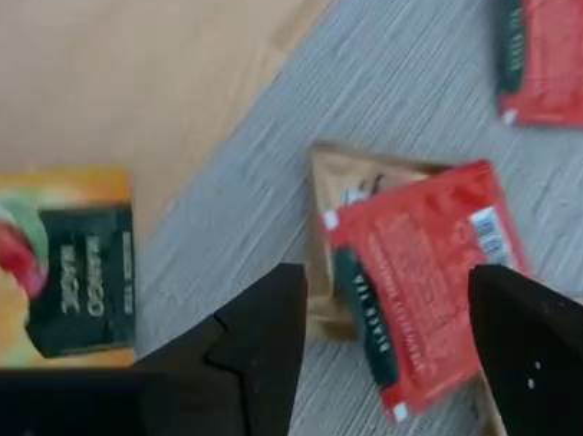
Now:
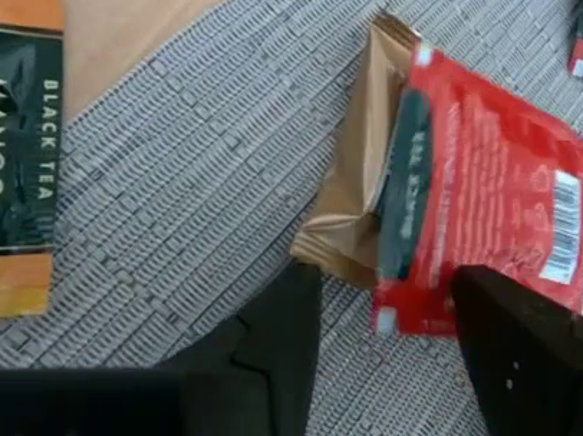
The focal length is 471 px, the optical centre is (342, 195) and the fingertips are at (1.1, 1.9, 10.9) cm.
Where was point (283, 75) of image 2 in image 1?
[267, 187]
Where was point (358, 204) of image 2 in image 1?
[327, 285]
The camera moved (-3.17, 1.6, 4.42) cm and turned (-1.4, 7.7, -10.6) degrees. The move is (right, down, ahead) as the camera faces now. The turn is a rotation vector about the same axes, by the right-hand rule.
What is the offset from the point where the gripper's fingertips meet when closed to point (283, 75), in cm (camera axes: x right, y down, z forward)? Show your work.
Same point in image 1: (267, 187)
Lens distortion: small
Corrected for the turn = (267, 187) rotated by (1.4, -7.7, 10.6) degrees = (204, 155)
Parallax in y = 155 - 75 = 80 px
Pixels from centre = 155 - 195 = -40 px
Depth = (focal length * move down - pixels from centre * move ahead) / parallax = (471 * 1.6 - (-40) * 4.42) / 80 = (753.6 - (-176.8)) / 80 = 930.4 / 80 = 11.6 cm
Right of the camera = (x - centre x) * depth / focal length = (283 - 342) * 11.6 / 471 = -1.5 cm
Down from the camera = (y - centre y) * depth / focal length = (75 - 195) * 11.6 / 471 = -3.0 cm
Offset = (right, down, depth) - fingertips = (-1.5, -3.0, 11.6) - (1.1, 1.9, 10.9) = (-2.6, -4.9, 0.7) cm
Between the fingers? no
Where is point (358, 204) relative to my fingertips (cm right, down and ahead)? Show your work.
Same point in image 1: (327, 285)
Lens distortion: small
Corrected for the turn = (327, 285) rotated by (1.4, -7.7, 10.6) degrees = (248, 264)
Parallax in x = 248 - 358 = -110 px
Pixels from centre = 248 - 342 = -94 px
Depth = (focal length * move right - pixels from centre * move ahead) / parallax = (471 * (-3.17) - (-94) * 4.42) / (-110) = (-1493.07 - (-415.48)) / (-110) = -1077.59 / (-110) = 9.8 cm
Right of the camera = (x - centre x) * depth / focal length = (358 - 342) * 9.8 / 471 = 0.3 cm
Down from the camera = (y - centre y) * depth / focal length = (204 - 195) * 9.8 / 471 = 0.2 cm
Offset = (right, down, depth) - fingertips = (0.3, 0.2, 9.8) - (1.1, 1.9, 10.9) = (-0.8, -1.7, -1.1) cm
Between the fingers? no
